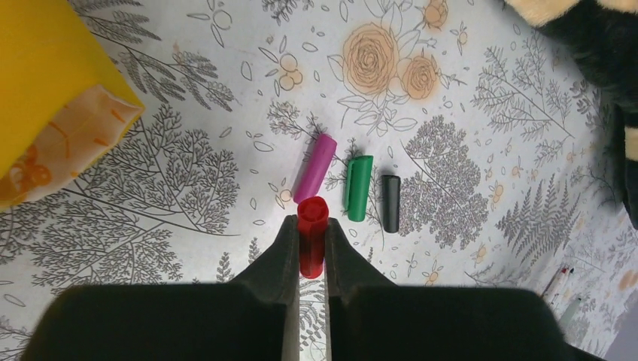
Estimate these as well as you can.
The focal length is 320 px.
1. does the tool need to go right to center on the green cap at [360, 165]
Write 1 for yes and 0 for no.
1
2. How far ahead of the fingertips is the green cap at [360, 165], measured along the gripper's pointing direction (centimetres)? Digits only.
5.2
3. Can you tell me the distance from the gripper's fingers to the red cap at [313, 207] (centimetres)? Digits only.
2.7
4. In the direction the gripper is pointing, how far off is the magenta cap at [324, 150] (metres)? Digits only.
0.047
